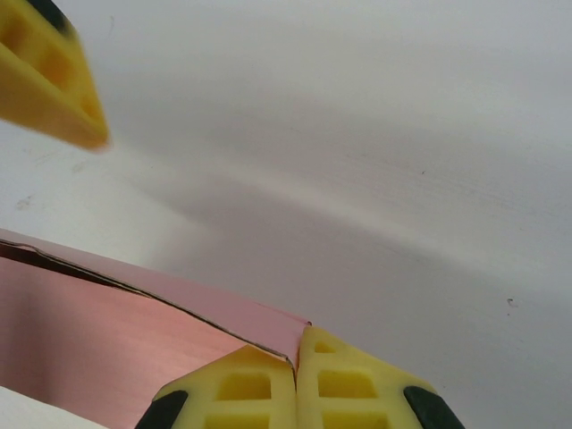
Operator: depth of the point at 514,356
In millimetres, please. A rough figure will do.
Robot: 176mm
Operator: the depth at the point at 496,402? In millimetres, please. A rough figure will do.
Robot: 168mm
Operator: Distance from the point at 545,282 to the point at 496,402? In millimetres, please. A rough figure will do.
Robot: 71mm
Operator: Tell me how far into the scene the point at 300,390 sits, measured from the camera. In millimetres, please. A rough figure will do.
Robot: 64mm
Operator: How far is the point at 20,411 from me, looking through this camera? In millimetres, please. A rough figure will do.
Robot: 206mm
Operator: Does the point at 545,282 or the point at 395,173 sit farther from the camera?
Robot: the point at 395,173
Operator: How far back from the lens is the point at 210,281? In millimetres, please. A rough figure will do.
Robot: 226mm
